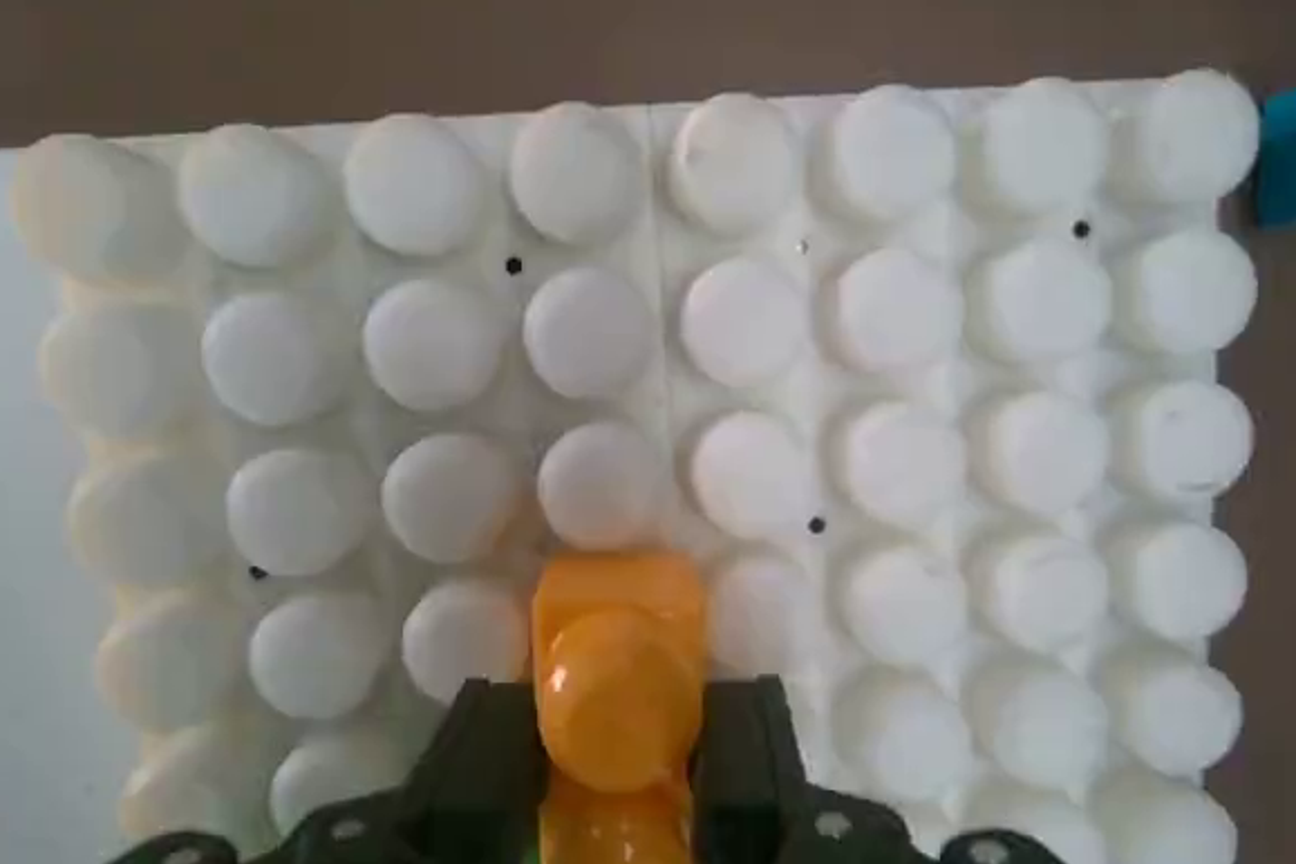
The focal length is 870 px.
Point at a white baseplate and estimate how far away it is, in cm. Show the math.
Location: (974, 486)
Edge pixels: (70, 538), (1216, 523)
Size in pixels = √((1216 - 70)² + (538 - 523)²) = 1146 px
Physical size ≈ 24.5 cm
Distance = focal length · physical size / size in pixels = 870 · 24.5 / 1146 = 18.6 cm
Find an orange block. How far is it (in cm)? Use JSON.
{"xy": [618, 766], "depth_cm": 12.6}
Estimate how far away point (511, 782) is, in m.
0.11
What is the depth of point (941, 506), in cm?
18.4
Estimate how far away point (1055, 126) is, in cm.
17.3
